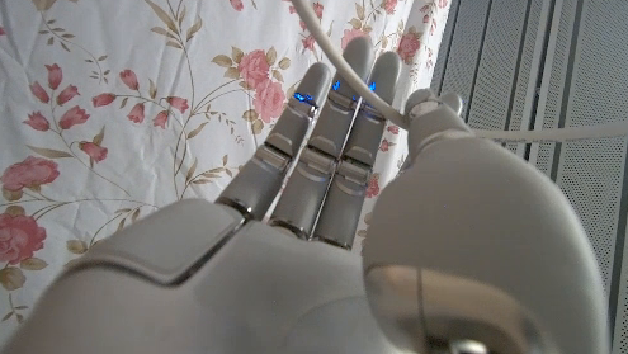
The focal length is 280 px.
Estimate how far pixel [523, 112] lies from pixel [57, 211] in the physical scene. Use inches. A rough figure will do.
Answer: 59
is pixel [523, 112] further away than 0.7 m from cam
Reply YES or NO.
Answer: YES.
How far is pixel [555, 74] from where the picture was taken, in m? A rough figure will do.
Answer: 1.10
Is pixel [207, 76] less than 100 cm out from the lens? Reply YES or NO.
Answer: YES.
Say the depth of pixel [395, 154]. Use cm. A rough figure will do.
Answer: 61
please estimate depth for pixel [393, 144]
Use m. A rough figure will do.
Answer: 0.60
